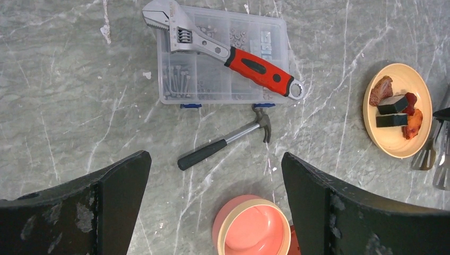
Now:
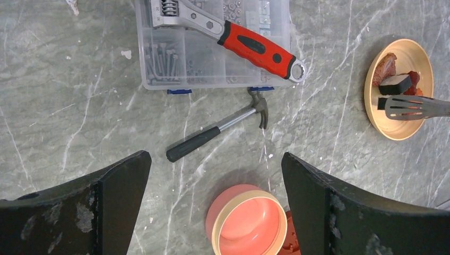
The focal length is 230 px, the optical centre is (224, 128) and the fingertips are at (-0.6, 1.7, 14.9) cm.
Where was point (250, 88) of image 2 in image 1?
[254, 105]
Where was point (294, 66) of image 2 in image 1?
[292, 85]
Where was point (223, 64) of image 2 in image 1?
[229, 83]
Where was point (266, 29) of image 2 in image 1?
[267, 55]
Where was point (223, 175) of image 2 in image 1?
[230, 185]
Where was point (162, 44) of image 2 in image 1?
[177, 66]
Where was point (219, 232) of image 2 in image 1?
[224, 240]
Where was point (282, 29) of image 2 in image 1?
[281, 54]
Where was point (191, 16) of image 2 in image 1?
[202, 43]
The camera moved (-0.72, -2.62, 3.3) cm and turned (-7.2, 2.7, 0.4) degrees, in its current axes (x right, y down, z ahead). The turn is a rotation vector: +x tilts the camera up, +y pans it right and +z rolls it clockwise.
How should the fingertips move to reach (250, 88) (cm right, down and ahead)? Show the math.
Match in image 1: (254, 105)
Lens distortion: small
Without the rotation = (254, 105) rotated by (7.2, -2.7, -0.4) degrees = (243, 75)
Shift in y = 75 − 88 = -13 px
Pixels from centre = 75 − 128 = -53 px
Depth = (focal length × move down − pixels from centre × move ahead) ÷ shift = (230 × (-2.62) − (-53) × 3.3) ÷ (-13) = (-602.6 − (-174.9)) ÷ (-13) = -427.7 ÷ (-13) = 32.9 cm
Right of the camera = (x − centre x) × depth ÷ focal length = (250 − 224) × 32.9 ÷ 230 = 3.7 cm
Down from the camera = (y − centre y) × depth ÷ focal length = (88 − 128) × 32.9 ÷ 230 = -5.7 cm
Offset = (right, down, depth) − fingertips = (3.7, -5.7, 32.9) − (-0.6, 1.7, 14.9) = (4.3, -7.4, 18.0) cm
Between the fingers? no
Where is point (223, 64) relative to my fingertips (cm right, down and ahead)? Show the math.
Match in image 1: (229, 83)
Lens distortion: small
Without the rotation = (229, 83) rotated by (7.2, -2.7, -0.4) degrees = (218, 52)
Shift in y = 52 − 64 = -12 px
Pixels from centre = 52 − 128 = -76 px
Depth = (focal length × move down − pixels from centre × move ahead) ÷ shift = (230 × (-2.62) − (-76) × 3.3) ÷ (-12) = (-602.6 − (-250.8)) ÷ (-12) = -351.8 ÷ (-12) = 29.3 cm
Right of the camera = (x − centre x) × depth ÷ focal length = (223 − 224) × 29.3 ÷ 230 = -0.1 cm
Down from the camera = (y − centre y) × depth ÷ focal length = (64 − 128) × 29.3 ÷ 230 = -8.2 cm
Offset = (right, down, depth) − fingertips = (-0.1, -8.2, 29.3) − (-0.6, 1.7, 14.9) = (0.5, -9.9, 14.4) cm
Between the fingers? no
